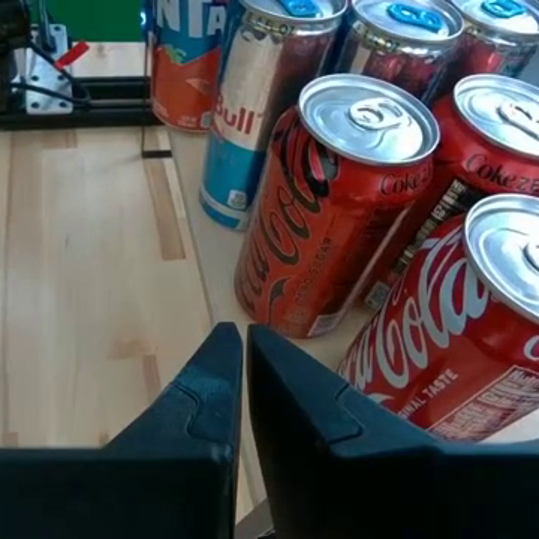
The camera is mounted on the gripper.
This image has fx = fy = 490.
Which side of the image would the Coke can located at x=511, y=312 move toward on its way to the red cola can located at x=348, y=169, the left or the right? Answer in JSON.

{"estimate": "left"}

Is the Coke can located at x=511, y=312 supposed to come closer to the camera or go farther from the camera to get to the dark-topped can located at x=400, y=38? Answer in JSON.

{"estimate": "farther"}

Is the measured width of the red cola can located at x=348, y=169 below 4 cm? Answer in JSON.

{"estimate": false}

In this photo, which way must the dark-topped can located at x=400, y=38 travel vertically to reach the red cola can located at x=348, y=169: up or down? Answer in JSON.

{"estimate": "down"}

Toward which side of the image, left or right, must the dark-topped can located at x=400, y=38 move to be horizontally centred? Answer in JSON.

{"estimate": "left"}

